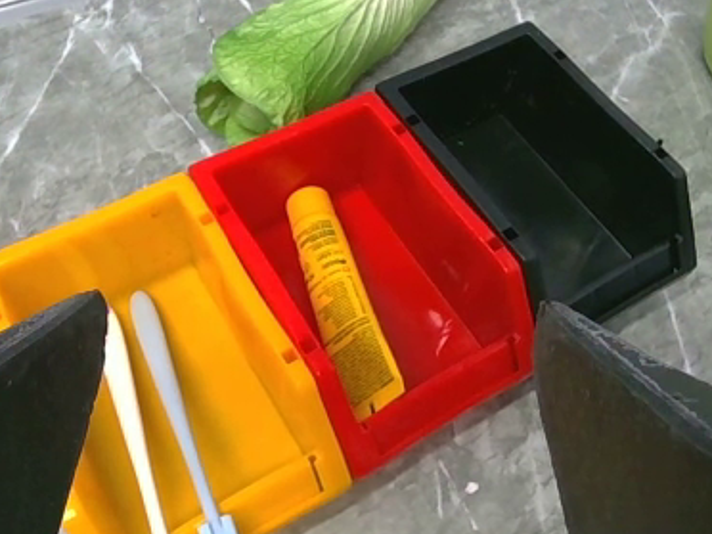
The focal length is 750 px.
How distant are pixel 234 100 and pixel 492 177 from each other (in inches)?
7.06

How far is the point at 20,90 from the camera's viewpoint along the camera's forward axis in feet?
1.714

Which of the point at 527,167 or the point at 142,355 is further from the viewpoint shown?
the point at 527,167

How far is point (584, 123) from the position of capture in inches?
18.20

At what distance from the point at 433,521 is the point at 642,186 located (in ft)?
0.746

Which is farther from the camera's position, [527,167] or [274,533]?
[527,167]

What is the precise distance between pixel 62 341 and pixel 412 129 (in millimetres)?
319

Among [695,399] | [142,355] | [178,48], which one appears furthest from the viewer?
[178,48]

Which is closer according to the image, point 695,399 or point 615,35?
point 695,399

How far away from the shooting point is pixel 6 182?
48.3 cm

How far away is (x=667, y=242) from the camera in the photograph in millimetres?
440

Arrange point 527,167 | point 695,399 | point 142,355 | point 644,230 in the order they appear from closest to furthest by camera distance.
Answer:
point 695,399
point 142,355
point 644,230
point 527,167

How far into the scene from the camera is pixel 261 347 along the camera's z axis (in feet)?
1.228

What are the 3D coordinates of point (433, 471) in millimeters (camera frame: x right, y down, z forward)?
(42, 109, 408)

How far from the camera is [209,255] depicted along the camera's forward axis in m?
0.393

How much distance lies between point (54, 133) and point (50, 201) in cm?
5.8

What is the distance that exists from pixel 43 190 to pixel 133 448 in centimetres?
20.7

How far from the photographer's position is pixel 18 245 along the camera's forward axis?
1.226 ft

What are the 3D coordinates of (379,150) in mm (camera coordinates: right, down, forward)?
(14, -70, 444)

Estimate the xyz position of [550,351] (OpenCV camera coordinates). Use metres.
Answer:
(0.035, 0.015, 0.136)

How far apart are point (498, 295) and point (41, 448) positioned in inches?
12.08

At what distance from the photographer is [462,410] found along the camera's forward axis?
15.54 inches

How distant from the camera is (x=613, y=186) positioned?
466 mm
